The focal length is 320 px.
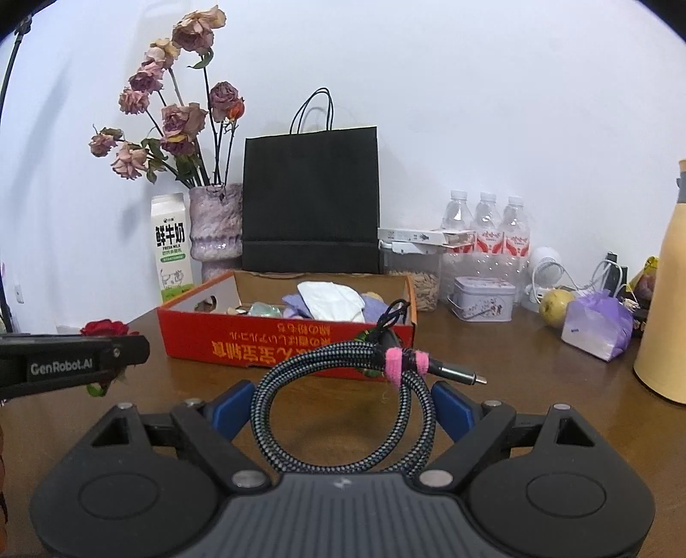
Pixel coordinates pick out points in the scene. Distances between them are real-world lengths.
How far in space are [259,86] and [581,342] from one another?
0.80 metres

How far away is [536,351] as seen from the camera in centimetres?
40.5

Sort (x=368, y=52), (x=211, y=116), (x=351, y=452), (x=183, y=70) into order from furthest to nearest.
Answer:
(x=183, y=70) → (x=368, y=52) → (x=211, y=116) → (x=351, y=452)

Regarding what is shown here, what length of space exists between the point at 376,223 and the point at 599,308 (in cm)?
39.0

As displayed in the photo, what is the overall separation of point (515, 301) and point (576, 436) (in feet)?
2.02

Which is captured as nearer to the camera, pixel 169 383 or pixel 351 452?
pixel 351 452

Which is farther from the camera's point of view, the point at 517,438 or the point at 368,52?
the point at 368,52

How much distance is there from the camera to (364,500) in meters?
0.05

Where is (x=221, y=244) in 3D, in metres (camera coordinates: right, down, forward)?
(-0.235, -0.124, 0.569)

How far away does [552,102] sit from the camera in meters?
0.48

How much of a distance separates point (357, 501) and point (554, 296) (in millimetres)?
553

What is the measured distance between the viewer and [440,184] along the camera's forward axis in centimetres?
59.1

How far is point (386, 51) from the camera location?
50.6cm

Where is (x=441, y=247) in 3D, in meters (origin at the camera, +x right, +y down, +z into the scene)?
(0.168, -0.108, 0.524)

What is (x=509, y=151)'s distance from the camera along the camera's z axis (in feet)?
1.77

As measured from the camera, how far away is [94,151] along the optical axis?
458 mm

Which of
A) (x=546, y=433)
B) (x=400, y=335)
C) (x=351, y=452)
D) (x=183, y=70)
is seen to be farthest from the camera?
(x=183, y=70)

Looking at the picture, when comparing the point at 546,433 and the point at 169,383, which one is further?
the point at 169,383

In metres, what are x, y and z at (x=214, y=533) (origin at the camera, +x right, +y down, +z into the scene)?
(-0.021, 0.036, 0.039)

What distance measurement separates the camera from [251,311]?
39.5 centimetres

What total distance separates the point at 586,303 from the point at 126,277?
1076mm

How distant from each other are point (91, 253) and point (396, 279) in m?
0.93

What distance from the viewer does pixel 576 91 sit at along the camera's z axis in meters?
0.45
